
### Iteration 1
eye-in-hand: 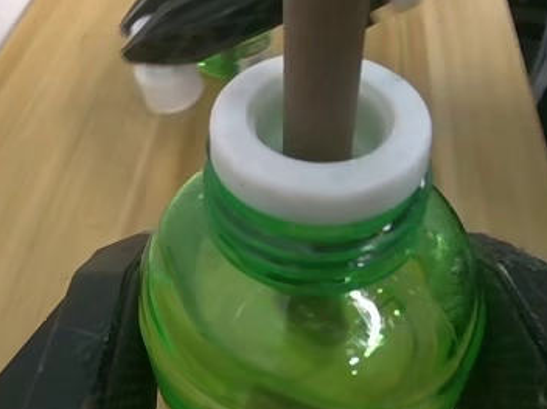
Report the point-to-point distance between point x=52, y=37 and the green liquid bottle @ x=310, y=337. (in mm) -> 301

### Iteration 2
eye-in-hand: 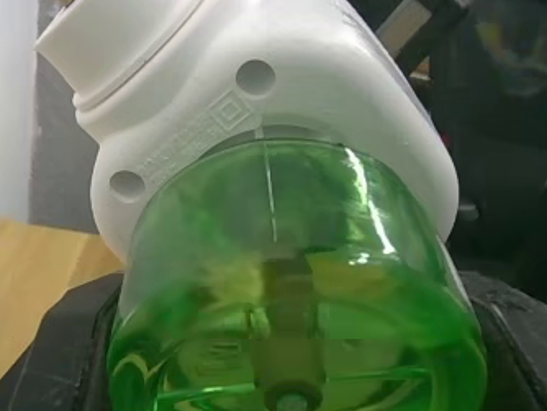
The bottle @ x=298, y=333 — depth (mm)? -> 66
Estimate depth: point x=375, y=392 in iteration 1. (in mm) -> 67
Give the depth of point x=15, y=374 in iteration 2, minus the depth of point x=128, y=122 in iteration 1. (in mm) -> -211
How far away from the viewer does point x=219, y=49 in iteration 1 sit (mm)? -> 233
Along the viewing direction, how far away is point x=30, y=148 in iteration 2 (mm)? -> 661
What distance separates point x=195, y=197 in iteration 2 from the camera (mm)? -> 76
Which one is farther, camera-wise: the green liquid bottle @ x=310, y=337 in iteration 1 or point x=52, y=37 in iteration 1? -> point x=52, y=37 in iteration 1
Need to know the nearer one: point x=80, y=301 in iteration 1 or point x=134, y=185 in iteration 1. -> point x=80, y=301 in iteration 1
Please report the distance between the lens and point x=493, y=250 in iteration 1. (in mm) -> 80
